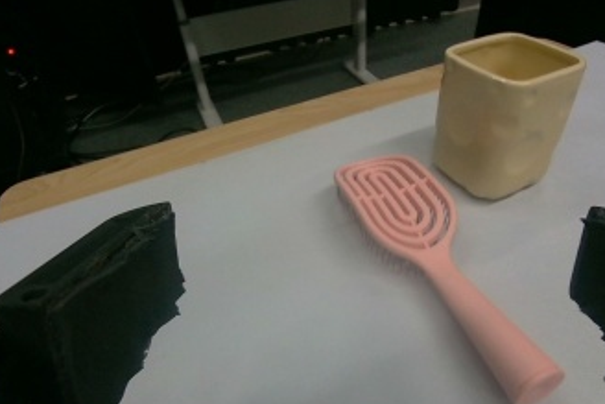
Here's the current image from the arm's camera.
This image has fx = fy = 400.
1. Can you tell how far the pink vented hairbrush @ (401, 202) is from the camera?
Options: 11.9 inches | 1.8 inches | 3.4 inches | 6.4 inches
11.9 inches
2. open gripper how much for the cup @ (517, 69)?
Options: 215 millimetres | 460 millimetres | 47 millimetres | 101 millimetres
101 millimetres
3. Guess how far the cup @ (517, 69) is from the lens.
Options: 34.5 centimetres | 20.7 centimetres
34.5 centimetres
